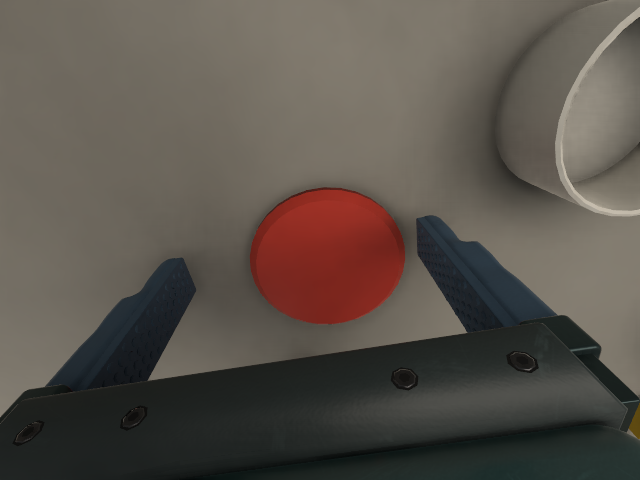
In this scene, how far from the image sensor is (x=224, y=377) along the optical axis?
63 millimetres

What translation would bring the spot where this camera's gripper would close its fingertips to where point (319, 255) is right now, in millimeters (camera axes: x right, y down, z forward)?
(9, 1, 11)

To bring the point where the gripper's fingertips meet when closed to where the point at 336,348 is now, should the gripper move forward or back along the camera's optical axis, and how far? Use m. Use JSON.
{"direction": "forward", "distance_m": 0.051}

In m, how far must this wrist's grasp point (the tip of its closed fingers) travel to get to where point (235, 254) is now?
0.04

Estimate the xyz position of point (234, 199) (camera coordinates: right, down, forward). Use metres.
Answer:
(-0.043, -0.020, 0.157)

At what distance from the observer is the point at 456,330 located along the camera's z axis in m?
0.20

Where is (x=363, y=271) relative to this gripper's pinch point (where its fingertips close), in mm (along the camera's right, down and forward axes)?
(32, 9, 16)

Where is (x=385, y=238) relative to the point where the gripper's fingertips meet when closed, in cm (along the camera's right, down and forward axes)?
(4.2, -0.8, 0.8)

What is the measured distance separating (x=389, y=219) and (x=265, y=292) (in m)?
0.08

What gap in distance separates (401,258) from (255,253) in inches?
3.03

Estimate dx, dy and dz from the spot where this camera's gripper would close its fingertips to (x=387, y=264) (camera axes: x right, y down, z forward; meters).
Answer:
(0.045, 0.006, 0.015)

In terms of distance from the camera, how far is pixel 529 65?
0.410 ft

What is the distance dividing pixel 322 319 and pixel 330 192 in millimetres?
76

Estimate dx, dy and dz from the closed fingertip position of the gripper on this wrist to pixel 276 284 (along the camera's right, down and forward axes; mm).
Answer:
(-15, 17, 18)

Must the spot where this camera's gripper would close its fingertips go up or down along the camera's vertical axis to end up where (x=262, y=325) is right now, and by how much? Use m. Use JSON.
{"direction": "down", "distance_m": 0.045}

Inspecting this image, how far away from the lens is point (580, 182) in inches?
6.04

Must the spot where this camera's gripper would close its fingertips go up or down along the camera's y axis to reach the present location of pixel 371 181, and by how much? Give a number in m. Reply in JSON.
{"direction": "up", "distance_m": 0.036}

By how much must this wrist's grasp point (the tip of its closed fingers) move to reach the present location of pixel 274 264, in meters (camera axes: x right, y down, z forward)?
(-0.015, 0.005, 0.013)

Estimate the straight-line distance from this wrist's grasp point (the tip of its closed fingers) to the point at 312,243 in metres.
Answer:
0.01

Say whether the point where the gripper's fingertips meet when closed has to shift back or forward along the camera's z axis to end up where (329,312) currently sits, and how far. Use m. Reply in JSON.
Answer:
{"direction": "forward", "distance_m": 0.028}
